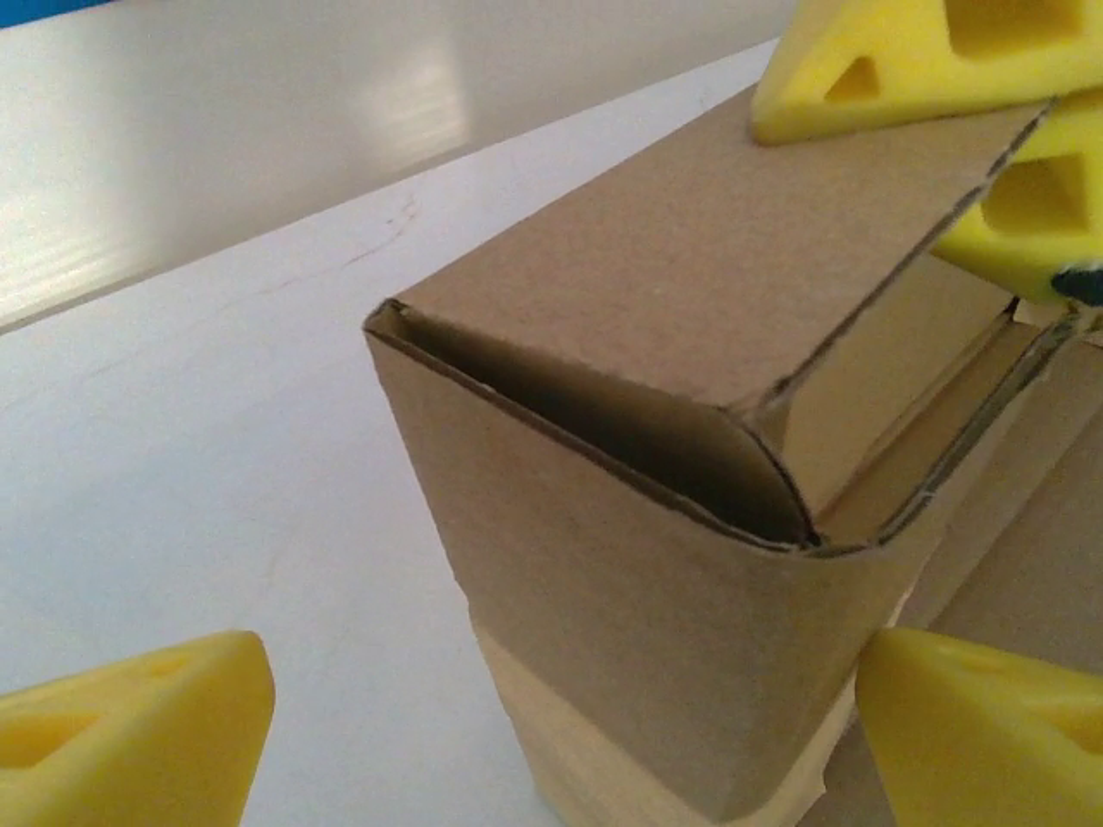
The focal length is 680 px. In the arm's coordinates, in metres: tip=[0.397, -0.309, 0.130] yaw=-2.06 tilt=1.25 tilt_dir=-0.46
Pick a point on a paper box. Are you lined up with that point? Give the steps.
Paper box: at (654, 569)
Going straight down, the gripper lands at: (563, 664)
Offset right in the picture ≈ 0.011 m
Offset up in the picture ≈ -0.006 m, after correcting for the viewing angle (in raw pixels, the point is above the landing spot)
Picture right, in the arm's axes = (cos(yaw), sin(yaw)) = (cos(-2.06), sin(-2.06)) = (-0.470, -0.883)
Picture up, in the arm's axes = (-sin(yaw), cos(yaw)) = (0.883, -0.470)
Move = offset right × picture right + offset up × picture up = 0.011 × (-0.470, -0.883) + (-0.006) × (0.883, -0.470) = (-0.010, -0.007) m
New position = tip + move = (0.397, -0.309) + (-0.010, -0.007) = (0.387, -0.316) m
Length of the move = √((-0.010)² + (-0.007)²) = 0.012 m
Lined up (within 0.02 m)? 0.012 < 0.02, so yes
